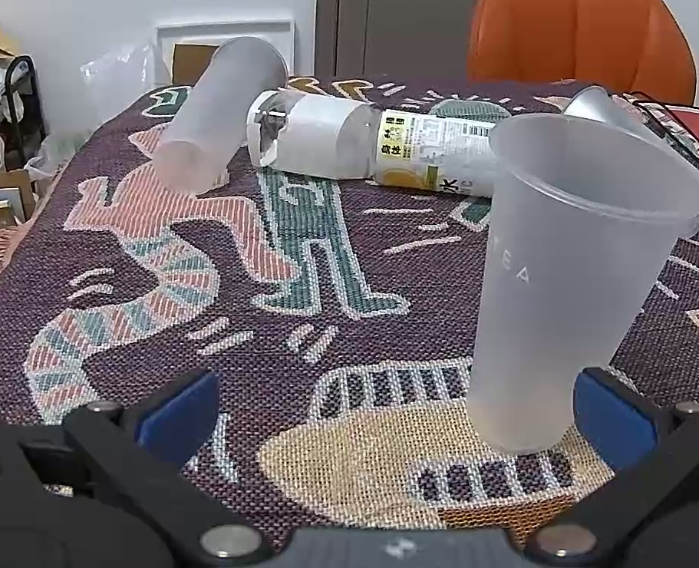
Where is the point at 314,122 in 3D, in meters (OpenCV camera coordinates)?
(-0.028, -0.123, 0.425)

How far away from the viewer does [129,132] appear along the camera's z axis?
0.530 metres

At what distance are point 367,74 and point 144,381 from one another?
1686mm

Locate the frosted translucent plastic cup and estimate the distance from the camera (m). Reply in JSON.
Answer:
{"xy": [572, 279], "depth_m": 0.183}

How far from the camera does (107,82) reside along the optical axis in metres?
1.530

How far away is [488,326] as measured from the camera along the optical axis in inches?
8.82

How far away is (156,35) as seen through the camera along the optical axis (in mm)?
1614

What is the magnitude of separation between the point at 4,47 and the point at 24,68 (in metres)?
0.113

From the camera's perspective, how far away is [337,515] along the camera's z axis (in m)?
0.237

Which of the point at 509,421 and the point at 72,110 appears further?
the point at 72,110

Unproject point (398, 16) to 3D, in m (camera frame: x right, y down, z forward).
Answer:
(0.147, -0.855, 1.687)

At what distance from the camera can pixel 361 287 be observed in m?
0.360

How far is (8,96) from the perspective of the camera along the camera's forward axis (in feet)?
4.808

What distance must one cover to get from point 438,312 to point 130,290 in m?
0.196

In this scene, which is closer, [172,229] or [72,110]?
[172,229]

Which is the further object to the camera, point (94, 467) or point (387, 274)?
point (387, 274)

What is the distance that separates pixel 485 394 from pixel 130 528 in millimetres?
204

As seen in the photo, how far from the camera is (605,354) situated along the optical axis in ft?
0.686
